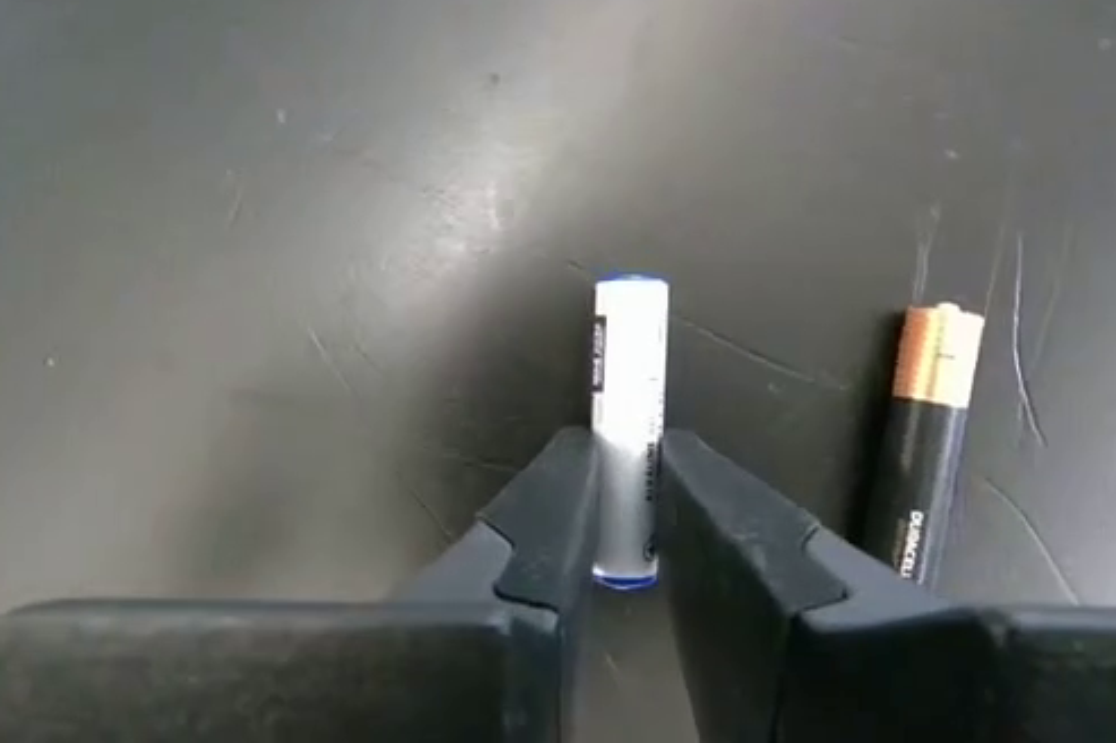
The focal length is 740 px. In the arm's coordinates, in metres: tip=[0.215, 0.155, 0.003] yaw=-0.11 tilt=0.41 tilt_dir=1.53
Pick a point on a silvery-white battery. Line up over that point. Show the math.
Silvery-white battery: pixel (628, 417)
Going straight down, the gripper lands at: (624, 470)
Offset right in the image ≈ 0.000 m
Offset up in the image ≈ 0.009 m
Image right, in the arm's axes = (cos(yaw), sin(yaw)) = (cos(-0.11), sin(-0.11)) = (0.994, -0.110)
Image up, in the arm's axes = (-sin(yaw), cos(yaw)) = (0.110, 0.994)
Move = offset right · image right + offset up · image up = 0.000 · (0.994, -0.110) + 0.009 · (0.110, 0.994) = (0.001, 0.009) m
Goal = tip + move = (0.215, 0.155) + (0.001, 0.009) = (0.216, 0.164) m
Distance to move = √(0.001² + 0.009²) = 0.009 m
Lined up before the move (within 0.02 m)? 0.009 < 0.02, so yes
